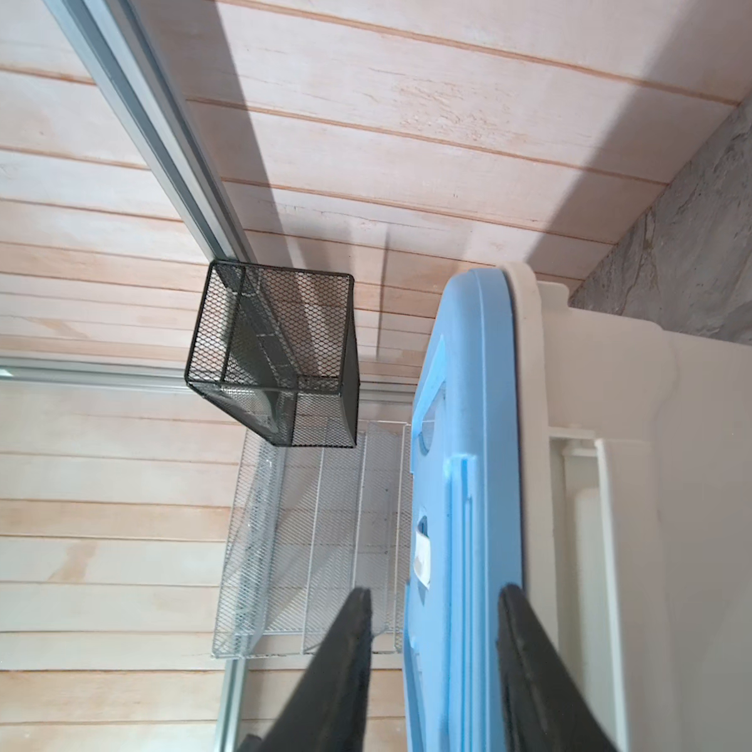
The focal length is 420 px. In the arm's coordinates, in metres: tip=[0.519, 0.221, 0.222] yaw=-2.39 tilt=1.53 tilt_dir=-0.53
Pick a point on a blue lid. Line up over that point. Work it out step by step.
Blue lid: pixel (464, 408)
Where the gripper would land: (618, 615)
Error right in the picture ≈ 0.002 m
Error up in the picture ≈ 0.056 m
Picture right, in the arm's axes = (cos(yaw), sin(yaw)) = (cos(-2.39), sin(-2.39)) = (-0.731, -0.683)
Picture up, in the arm's axes = (-sin(yaw), cos(yaw)) = (0.683, -0.731)
Move = error right × picture right + error up × picture up = 0.002 × (-0.731, -0.683) + 0.056 × (0.683, -0.731) = (0.037, -0.042) m
New position = tip + move = (0.519, 0.221) + (0.037, -0.042) = (0.556, 0.179) m
Distance to move = √(0.037² + (-0.042)²) = 0.056 m
Lined up before moving (within 0.02 m)? 0.056 ≥ 0.02, so no
